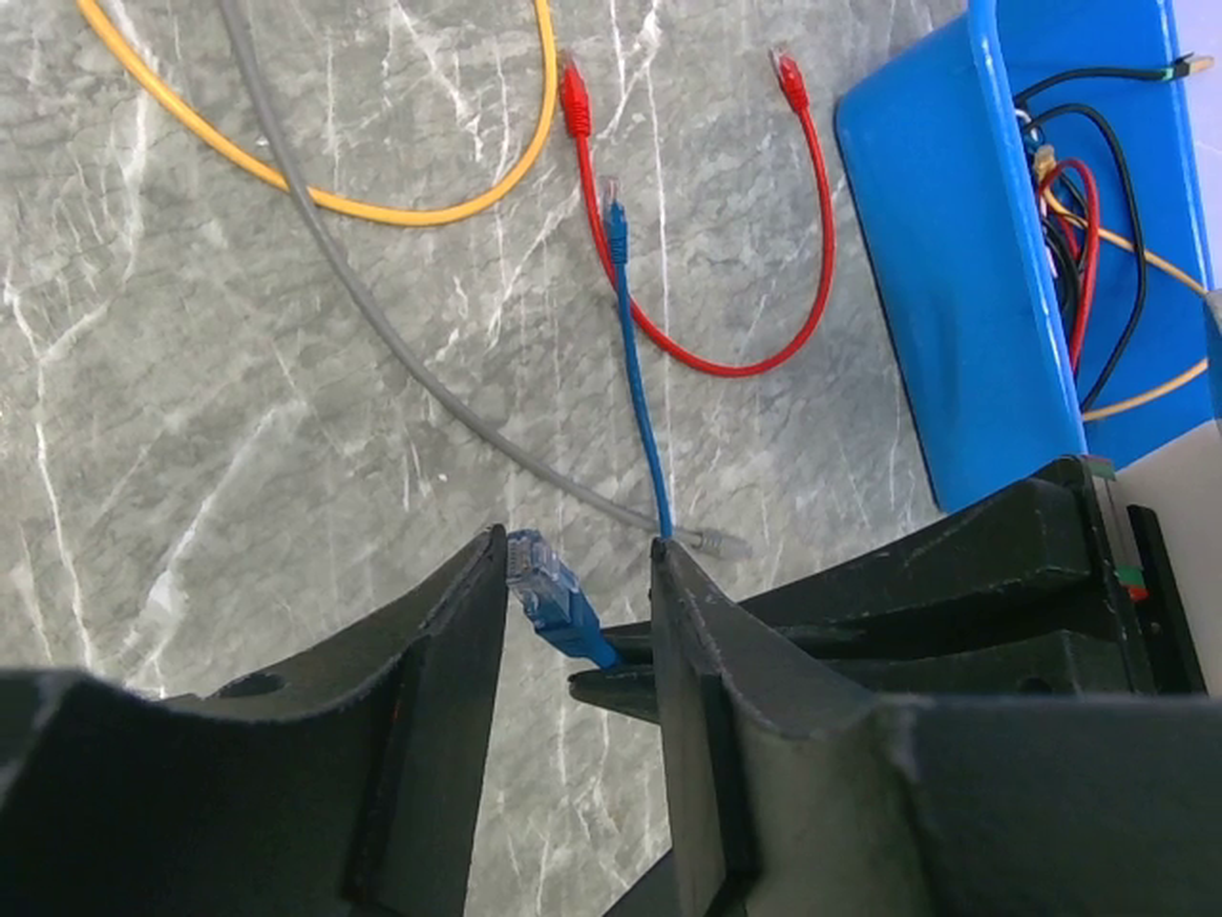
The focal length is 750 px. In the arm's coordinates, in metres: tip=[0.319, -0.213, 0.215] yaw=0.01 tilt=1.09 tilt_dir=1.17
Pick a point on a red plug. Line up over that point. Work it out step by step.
Red plug: at (575, 100)
Spot straight below the gripper: (306, 529)
Error right in the image ≈ 0.119 m
Error up in the image ≈ 0.218 m
Image right, in the arm's axes = (cos(yaw), sin(yaw)) = (cos(0.01), sin(0.01)) = (1.000, 0.010)
Image up, in the arm's axes = (-sin(yaw), cos(yaw)) = (-0.010, 1.000)
Move = error right · image right + error up · image up = 0.119 · (1.000, 0.010) + 0.218 · (-0.010, 1.000) = (0.117, 0.219) m
Goal = tip + move = (0.319, -0.213) + (0.117, 0.219) = (0.436, 0.006) m
Length of the move = √(0.117² + 0.219²) = 0.248 m
Lined up to begin with (within 0.02 m)? 0.248 ≥ 0.02, so no
